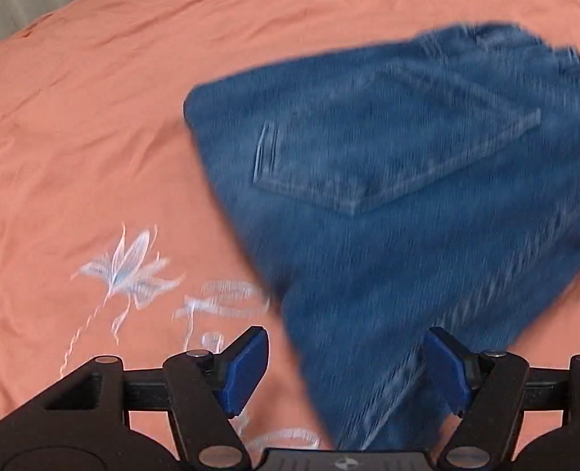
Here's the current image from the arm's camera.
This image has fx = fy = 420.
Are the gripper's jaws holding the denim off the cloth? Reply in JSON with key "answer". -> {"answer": "no"}
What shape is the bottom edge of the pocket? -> The bottom edge of the pocket comes to a shallow point.
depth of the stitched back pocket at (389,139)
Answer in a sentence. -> It's about 8.5 inches away.
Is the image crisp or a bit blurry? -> The image is a bit blurry, with soft detail on the denim.
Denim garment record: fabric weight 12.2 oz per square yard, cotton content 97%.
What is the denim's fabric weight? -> 12.2 oz per square yard
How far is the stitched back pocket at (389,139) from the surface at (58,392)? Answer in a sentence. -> I get 7.6 inches.
